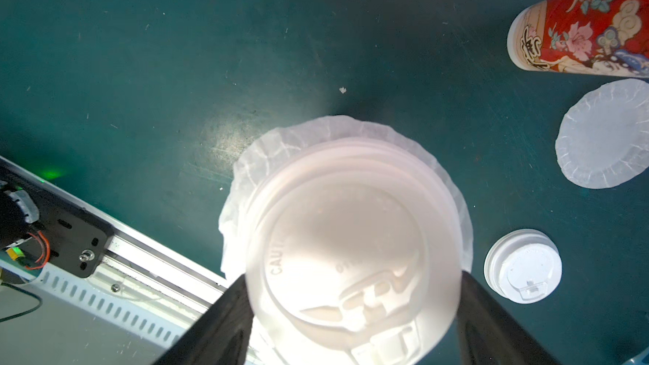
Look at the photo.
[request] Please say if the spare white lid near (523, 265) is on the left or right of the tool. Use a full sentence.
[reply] To reach the spare white lid near (523, 265), the hand has to go right.
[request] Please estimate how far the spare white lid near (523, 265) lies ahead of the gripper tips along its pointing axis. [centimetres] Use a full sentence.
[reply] Moving straight along its axis, the tool tip reaches the level of the spare white lid near (523, 265) after 15.3 cm.
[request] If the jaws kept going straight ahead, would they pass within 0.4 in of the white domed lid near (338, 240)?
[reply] No.
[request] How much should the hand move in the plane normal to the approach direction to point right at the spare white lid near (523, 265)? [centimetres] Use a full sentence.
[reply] To line the gripper up with the spare white lid near (523, 265) in its own frame, it should move 21.5 cm right and 16.2 cm down.
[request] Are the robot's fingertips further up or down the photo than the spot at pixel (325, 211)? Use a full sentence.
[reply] In the photo, the robot's fingertips appear further down.
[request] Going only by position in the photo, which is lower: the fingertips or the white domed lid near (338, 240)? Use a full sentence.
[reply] In the photo, the fingertips appear lower than the white domed lid near (338, 240).
